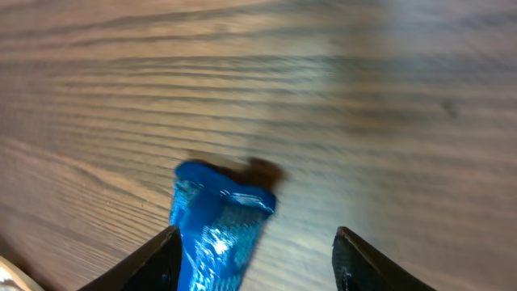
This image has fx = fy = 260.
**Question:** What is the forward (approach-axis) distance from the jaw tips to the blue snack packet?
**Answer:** 1.4 inches

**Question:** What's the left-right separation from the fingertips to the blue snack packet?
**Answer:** left 0.7 inches

